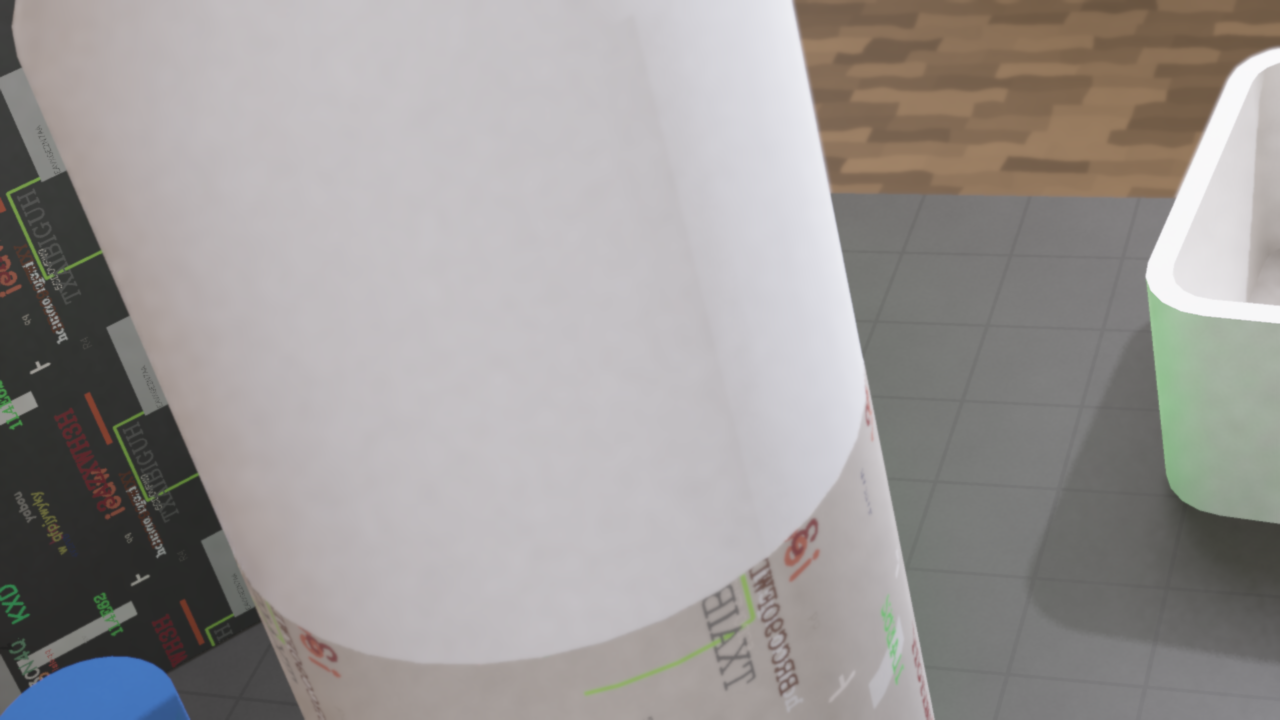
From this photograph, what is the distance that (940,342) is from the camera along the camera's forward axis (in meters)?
0.563

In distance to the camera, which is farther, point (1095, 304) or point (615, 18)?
point (1095, 304)

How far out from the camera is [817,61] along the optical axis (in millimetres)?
1966

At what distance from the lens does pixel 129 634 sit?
520mm

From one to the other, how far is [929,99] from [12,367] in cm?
146.9

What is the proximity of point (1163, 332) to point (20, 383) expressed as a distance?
230mm

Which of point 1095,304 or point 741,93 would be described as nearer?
point 741,93

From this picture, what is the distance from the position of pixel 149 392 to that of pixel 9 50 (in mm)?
83

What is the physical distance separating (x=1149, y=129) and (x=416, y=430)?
1591 mm

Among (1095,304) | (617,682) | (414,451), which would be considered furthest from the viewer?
(1095,304)

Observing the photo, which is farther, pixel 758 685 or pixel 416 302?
pixel 758 685

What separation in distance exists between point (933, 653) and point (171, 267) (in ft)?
0.857

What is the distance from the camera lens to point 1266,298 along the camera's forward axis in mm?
546

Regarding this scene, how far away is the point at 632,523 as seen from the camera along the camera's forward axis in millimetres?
276

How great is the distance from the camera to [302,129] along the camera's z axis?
23.9 centimetres

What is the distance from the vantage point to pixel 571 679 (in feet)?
0.944

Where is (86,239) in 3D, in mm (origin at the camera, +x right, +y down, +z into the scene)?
(-109, -24, 471)

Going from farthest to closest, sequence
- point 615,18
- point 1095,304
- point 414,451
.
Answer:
point 1095,304 → point 414,451 → point 615,18

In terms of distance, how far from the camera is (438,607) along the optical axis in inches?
11.08

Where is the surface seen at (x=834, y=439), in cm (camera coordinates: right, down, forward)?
(2.4, 1.0, 29.7)

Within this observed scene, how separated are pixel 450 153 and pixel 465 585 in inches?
2.35

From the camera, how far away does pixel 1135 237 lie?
22.79 inches

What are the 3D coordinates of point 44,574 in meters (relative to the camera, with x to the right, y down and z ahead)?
(-0.126, 0.045, 0.502)
